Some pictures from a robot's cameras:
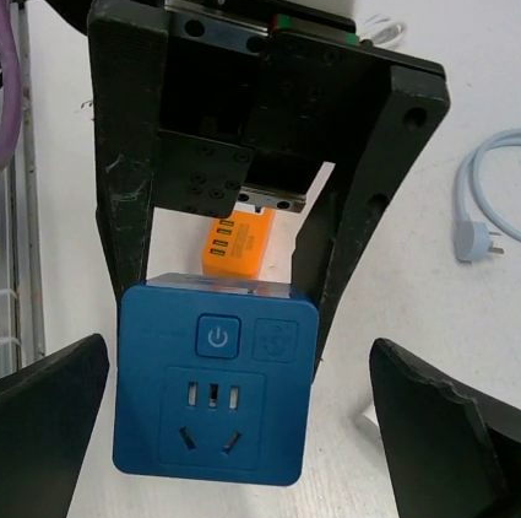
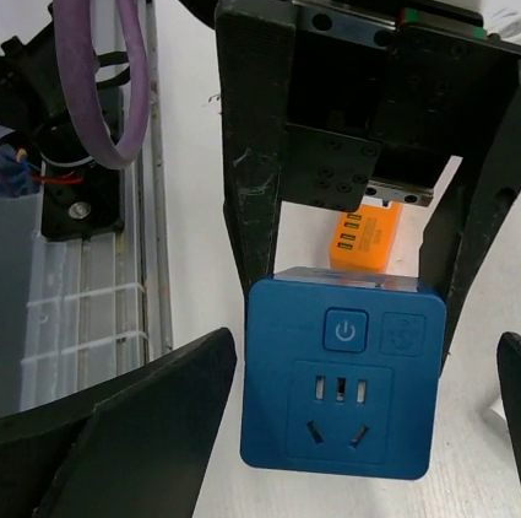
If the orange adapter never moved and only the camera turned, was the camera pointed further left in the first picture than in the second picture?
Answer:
no
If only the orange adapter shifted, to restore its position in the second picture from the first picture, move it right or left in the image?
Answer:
right
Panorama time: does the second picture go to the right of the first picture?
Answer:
no
